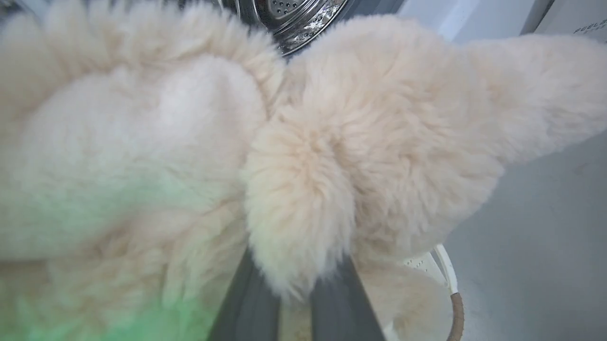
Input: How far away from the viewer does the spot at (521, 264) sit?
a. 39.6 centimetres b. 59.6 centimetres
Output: a. 39.6 centimetres
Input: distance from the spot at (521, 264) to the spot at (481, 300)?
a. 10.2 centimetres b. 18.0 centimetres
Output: a. 10.2 centimetres
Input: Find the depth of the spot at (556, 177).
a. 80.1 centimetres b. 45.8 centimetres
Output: b. 45.8 centimetres
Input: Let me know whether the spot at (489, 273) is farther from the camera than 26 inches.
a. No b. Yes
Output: a. No
